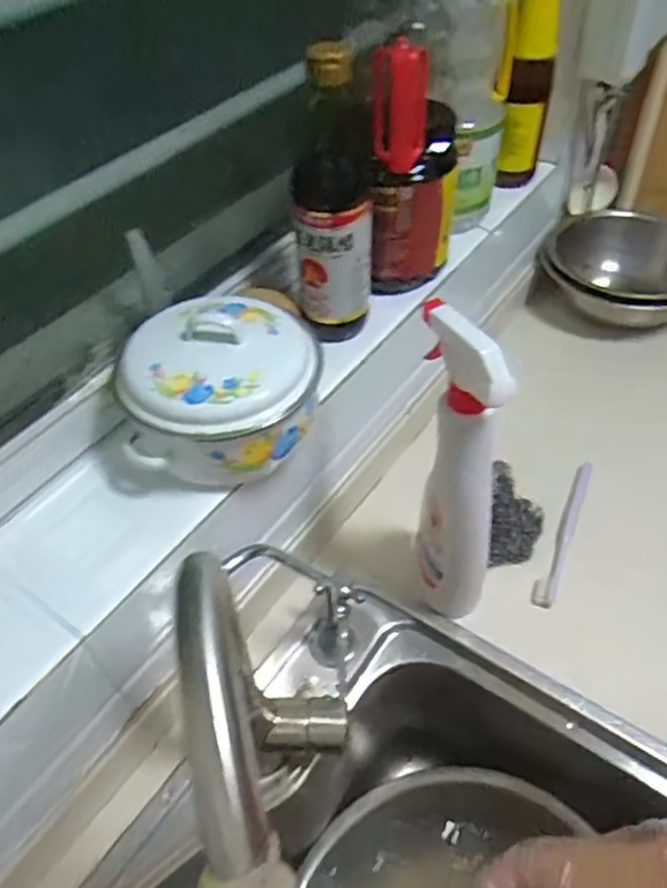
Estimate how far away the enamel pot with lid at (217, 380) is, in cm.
52.3
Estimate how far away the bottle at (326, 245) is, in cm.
61.1
